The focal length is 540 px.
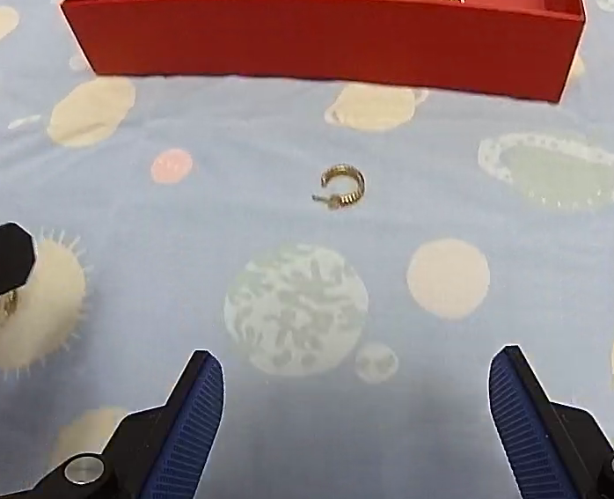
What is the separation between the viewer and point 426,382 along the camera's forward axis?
0.172 metres

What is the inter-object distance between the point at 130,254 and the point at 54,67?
0.152 metres

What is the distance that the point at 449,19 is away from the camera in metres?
0.193

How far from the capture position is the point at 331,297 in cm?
19.2

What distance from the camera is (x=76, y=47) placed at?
0.960 ft

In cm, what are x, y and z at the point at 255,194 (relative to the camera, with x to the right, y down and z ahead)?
(-2.1, -2.2, 21.8)

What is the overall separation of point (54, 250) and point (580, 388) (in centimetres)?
21.4

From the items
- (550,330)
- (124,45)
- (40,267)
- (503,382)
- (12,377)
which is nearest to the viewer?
(503,382)

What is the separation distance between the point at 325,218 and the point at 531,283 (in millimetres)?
81

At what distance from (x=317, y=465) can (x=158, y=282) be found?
0.092 meters

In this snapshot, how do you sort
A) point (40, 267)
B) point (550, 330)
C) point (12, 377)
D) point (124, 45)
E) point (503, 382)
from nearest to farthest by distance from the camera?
point (503, 382) < point (550, 330) < point (12, 377) < point (40, 267) < point (124, 45)

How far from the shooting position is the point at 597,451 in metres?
0.079

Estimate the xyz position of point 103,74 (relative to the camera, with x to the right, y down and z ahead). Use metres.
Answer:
(-0.111, -0.092, 0.269)

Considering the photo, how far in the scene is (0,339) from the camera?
20.5 centimetres

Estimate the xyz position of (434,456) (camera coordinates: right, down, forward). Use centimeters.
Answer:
(3.9, 6.5, 16.0)

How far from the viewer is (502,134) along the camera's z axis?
0.703 ft

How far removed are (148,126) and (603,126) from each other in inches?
8.21

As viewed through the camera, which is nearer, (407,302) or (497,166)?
(407,302)

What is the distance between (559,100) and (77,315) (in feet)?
0.736

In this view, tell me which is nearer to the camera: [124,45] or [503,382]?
[503,382]

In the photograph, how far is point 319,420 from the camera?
17.2 cm

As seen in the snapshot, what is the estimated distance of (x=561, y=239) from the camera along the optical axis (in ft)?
0.615

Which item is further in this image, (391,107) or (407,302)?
(391,107)
